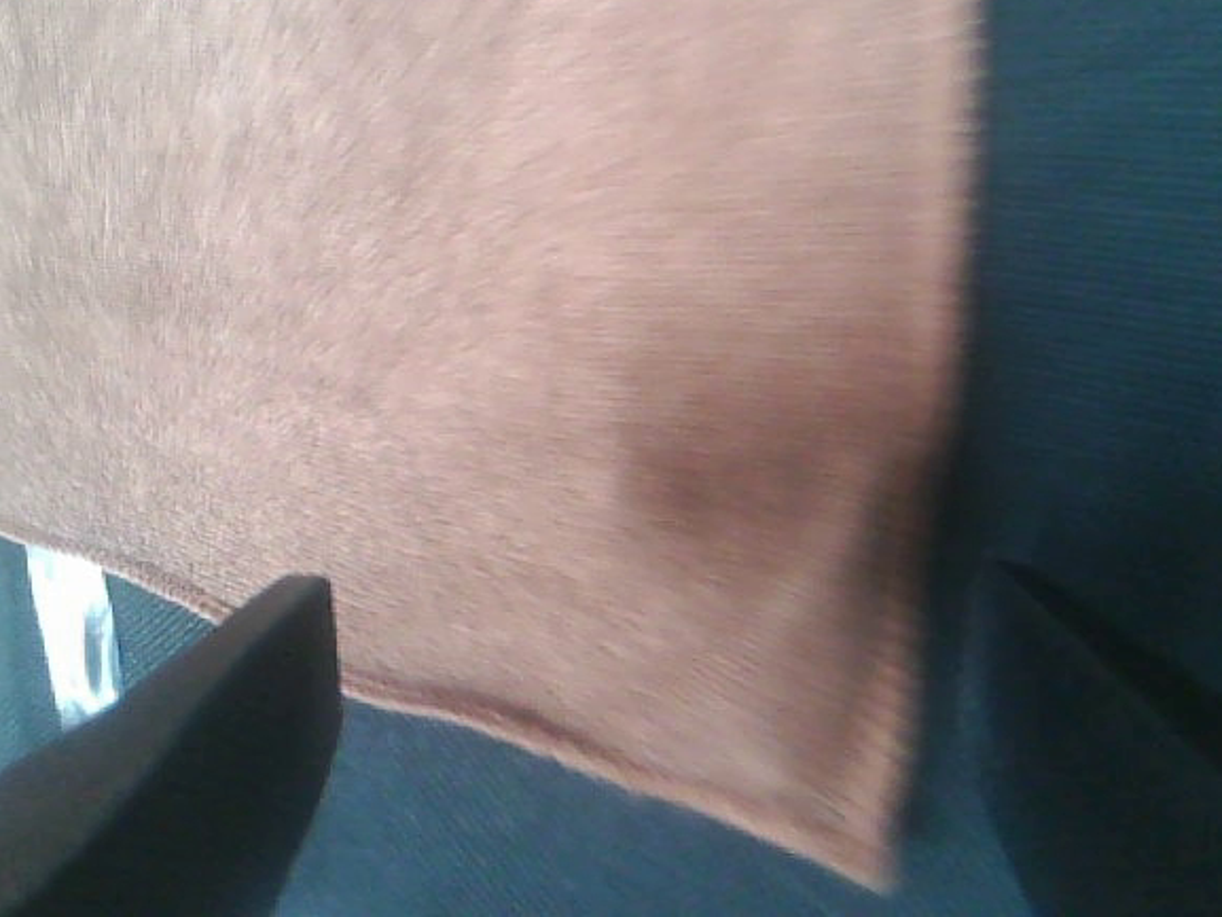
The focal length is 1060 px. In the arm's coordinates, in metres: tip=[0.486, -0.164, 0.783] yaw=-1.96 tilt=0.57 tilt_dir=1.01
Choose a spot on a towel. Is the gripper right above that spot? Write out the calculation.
Towel: at (492, 259)
Spot straight below the gripper: (766, 542)
Error right in the picture ~ -0.049 m
Error up in the picture ~ 0.035 m
Picture right, in the arm's axes = (cos(yaw), sin(yaw)) = (cos(-1.96), sin(-1.96)) = (-0.379, -0.925)
Picture up, in the arm's axes = (-sin(yaw), cos(yaw)) = (0.925, -0.379)
Move = error right * picture right + error up * picture up = -0.049 * (-0.379, -0.925) + 0.035 * (0.925, -0.379) = (0.051, 0.032) m
Goal = tip + move = (0.486, -0.164) + (0.051, 0.032) = (0.537, -0.132) m
Distance to move = sqrt(0.051**2 + 0.032**2) = 0.060 m
Lined up (within 0.02 m)? 0.060 >= 0.02, so no
